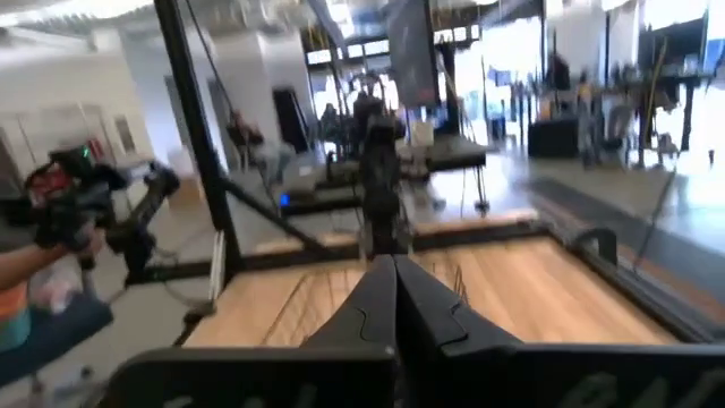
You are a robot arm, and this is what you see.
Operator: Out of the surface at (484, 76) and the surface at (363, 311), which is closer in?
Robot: the surface at (363, 311)
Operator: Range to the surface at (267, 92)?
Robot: 5.46 m
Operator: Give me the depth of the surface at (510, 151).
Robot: 5.48 m
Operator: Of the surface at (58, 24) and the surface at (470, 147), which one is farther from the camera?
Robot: the surface at (58, 24)
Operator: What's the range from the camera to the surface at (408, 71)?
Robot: 1.30 m
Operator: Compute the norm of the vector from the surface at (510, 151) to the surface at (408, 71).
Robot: 4.68 m
